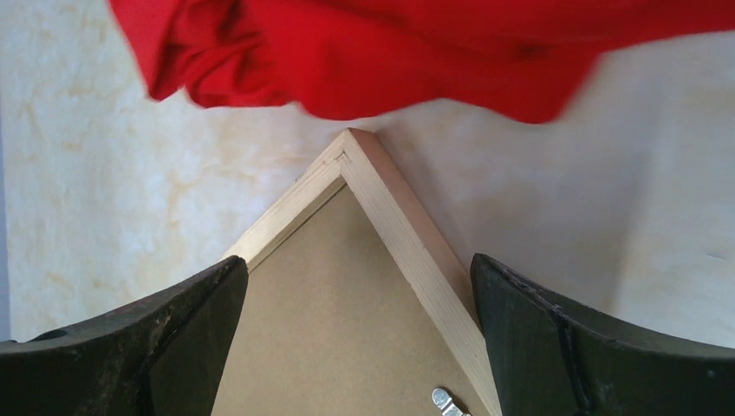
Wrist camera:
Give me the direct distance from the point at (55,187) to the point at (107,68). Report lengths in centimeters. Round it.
16 cm.
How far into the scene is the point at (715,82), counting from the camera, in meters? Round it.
0.11 m.
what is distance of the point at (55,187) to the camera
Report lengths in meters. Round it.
0.38 m.
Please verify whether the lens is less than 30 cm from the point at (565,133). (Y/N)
Y.
